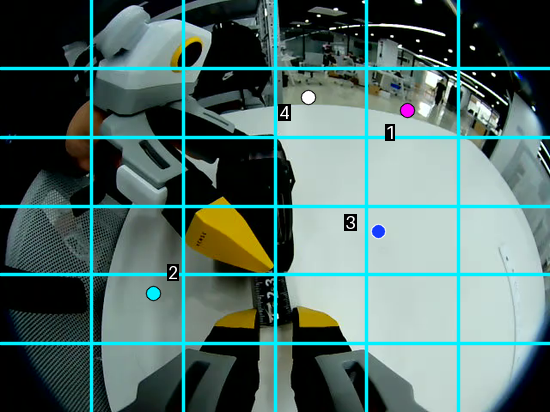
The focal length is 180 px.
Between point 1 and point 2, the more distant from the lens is point 1.
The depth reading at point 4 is 2.536 meters.
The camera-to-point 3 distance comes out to 0.162 meters.
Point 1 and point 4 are 2.137 meters apart.
